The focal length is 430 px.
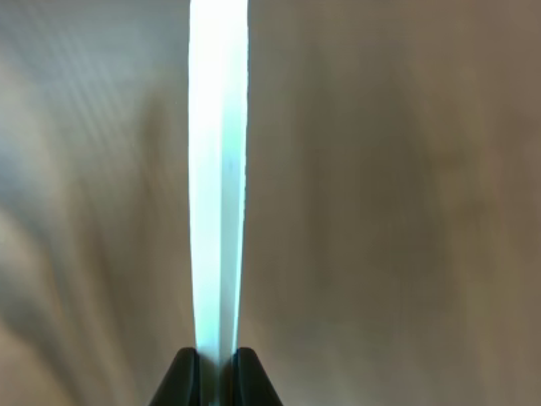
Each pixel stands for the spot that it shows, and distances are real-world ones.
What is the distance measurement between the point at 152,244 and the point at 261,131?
73 mm

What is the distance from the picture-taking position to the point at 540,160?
0.269 m

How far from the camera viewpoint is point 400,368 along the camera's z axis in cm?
25.3

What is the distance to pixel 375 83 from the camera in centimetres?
22.4

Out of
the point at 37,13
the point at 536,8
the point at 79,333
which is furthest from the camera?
the point at 536,8

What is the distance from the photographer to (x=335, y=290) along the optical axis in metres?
0.231

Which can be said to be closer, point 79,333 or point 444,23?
point 79,333

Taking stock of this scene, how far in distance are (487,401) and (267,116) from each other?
0.226 meters

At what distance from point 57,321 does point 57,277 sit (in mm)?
20

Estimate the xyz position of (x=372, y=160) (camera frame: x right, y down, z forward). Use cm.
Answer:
(5.1, -2.2, 22.9)

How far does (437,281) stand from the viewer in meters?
0.254

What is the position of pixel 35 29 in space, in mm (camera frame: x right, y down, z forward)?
(-95, -70, 165)

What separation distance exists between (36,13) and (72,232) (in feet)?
0.296

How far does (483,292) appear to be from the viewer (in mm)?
267

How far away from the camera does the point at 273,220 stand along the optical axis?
0.213 metres

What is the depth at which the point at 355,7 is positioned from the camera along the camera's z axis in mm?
215

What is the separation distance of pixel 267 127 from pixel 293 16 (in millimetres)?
52

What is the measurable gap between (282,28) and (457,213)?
0.140 meters

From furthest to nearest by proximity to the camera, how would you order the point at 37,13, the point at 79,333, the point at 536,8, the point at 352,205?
the point at 536,8 > the point at 352,205 > the point at 79,333 > the point at 37,13

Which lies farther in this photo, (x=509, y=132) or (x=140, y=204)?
(x=509, y=132)

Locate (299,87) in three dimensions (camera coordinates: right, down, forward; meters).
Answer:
(0.013, -0.055, 0.210)

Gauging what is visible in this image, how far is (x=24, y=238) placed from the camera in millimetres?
173

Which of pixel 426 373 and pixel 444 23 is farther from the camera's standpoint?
pixel 426 373
